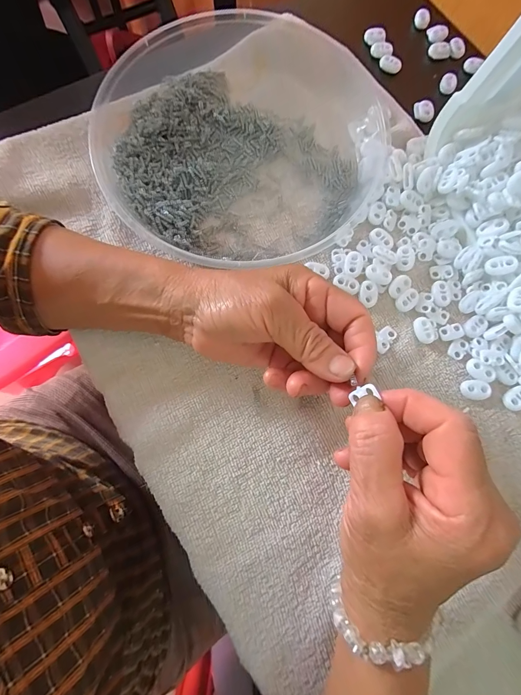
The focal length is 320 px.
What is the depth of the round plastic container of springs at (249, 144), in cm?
27.2
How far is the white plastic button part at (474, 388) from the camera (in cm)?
25.0
